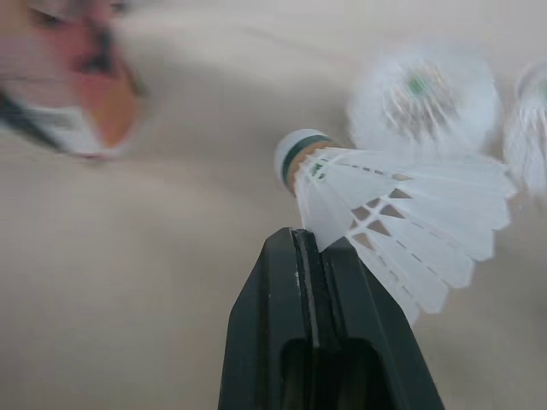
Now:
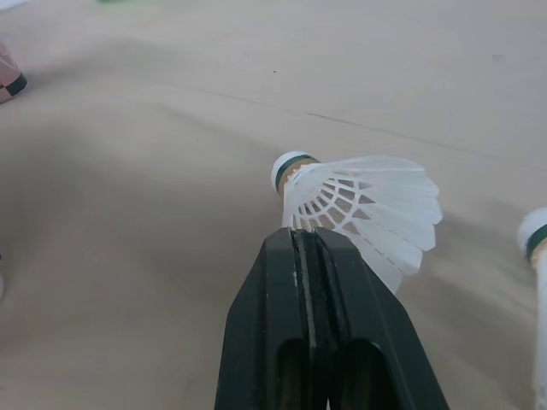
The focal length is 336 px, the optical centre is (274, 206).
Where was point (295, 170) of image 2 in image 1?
moved
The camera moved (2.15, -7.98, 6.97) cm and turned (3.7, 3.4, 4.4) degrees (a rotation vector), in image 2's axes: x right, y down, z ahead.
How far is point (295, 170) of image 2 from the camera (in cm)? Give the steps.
In image 1: it moved, so can't triangulate
Depth by eye ~ 16.1 cm
